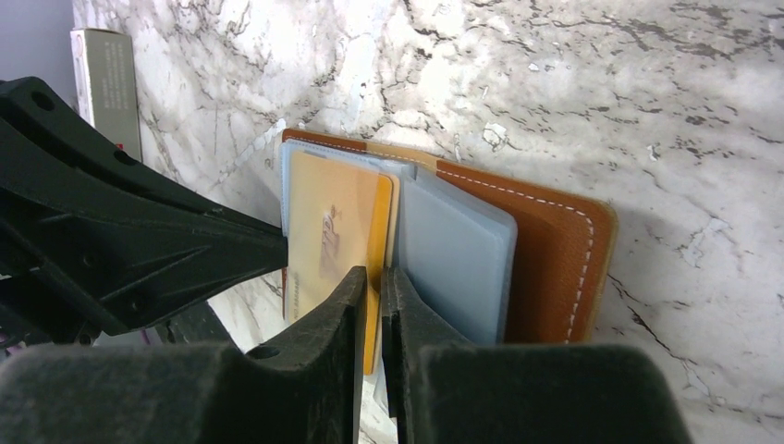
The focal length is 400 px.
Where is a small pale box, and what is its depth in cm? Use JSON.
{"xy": [106, 83], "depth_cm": 33.7}
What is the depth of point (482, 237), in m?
0.110
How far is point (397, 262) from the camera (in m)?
0.148
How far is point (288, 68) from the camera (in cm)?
18.8
